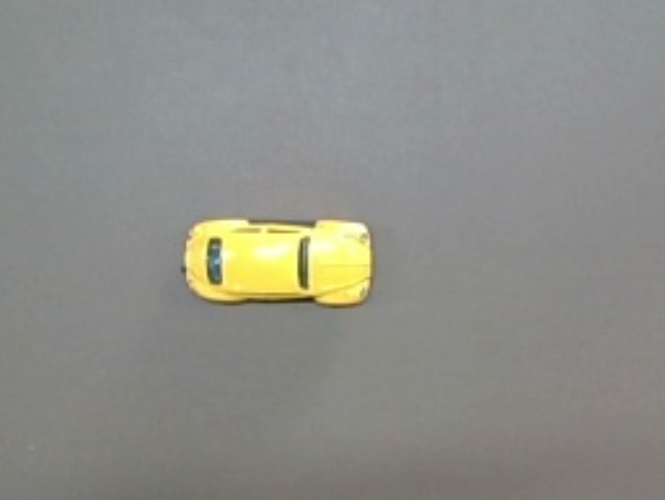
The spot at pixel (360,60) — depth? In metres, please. The depth is 0.588m.
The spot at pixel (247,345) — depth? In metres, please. The depth is 0.597m.
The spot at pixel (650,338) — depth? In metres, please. The depth is 0.590m.
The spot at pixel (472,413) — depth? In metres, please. The depth is 0.595m.
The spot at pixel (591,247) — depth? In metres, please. The depth is 0.588m.
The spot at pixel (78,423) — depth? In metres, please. The depth is 0.601m.
